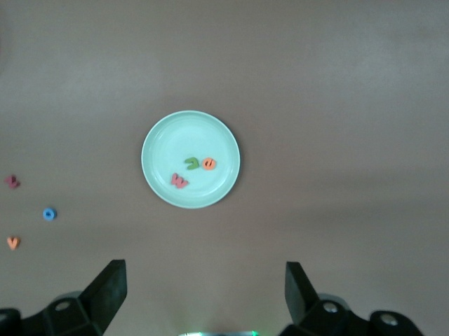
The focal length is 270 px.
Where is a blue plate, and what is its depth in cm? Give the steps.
Pixel: (183, 136)
Opposite edges: (141, 159), (239, 159)
Apparent size = 239 - 141 = 98 px
Real size ≈ 19.8 cm
Distance from the camera = focal length * real size / apparent size = 270 * 19.8 / 98 = 54.6 cm
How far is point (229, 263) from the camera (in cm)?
61.1
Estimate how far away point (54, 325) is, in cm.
9.6
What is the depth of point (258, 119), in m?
0.550
